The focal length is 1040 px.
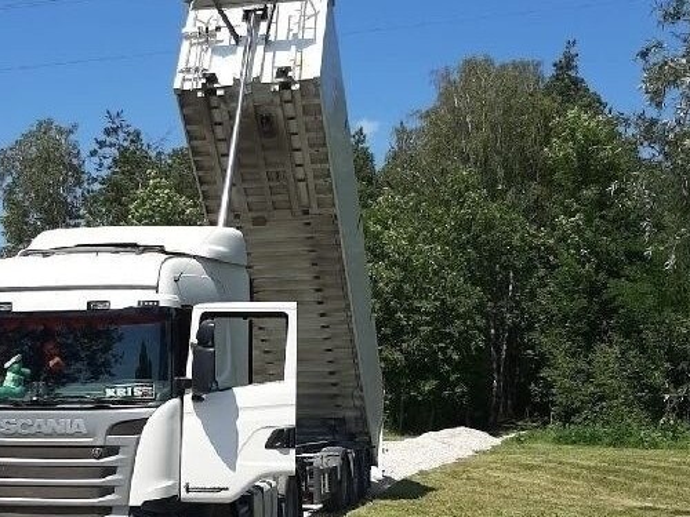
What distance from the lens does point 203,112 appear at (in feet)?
43.1

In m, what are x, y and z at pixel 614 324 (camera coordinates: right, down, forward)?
(9.74, 2.39, 37.93)

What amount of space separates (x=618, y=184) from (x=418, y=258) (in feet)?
69.4

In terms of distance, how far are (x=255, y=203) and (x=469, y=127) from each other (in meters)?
35.3

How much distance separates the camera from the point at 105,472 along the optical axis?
818 centimetres

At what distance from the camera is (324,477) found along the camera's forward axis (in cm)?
1311

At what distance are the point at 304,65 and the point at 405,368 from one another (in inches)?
968

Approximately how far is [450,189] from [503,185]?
6.43 meters

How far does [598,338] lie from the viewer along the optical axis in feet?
128

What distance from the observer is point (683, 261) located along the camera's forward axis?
1250cm

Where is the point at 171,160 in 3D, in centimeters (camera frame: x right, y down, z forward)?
(-873, -494, 5198)

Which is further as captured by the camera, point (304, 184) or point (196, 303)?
point (304, 184)

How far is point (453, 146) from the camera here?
157 ft

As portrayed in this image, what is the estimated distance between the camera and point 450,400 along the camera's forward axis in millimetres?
38046

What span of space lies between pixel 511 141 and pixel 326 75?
119 ft

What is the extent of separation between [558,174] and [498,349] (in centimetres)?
798

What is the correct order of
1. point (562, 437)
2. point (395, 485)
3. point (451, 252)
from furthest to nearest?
point (451, 252), point (562, 437), point (395, 485)

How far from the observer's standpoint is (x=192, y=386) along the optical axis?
852 cm

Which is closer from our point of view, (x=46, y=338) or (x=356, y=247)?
(x=46, y=338)

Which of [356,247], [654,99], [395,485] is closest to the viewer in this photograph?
[654,99]

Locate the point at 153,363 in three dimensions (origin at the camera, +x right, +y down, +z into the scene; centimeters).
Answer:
(-157, 86, 847)

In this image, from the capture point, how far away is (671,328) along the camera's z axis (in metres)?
34.2

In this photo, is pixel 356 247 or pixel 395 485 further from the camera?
pixel 395 485
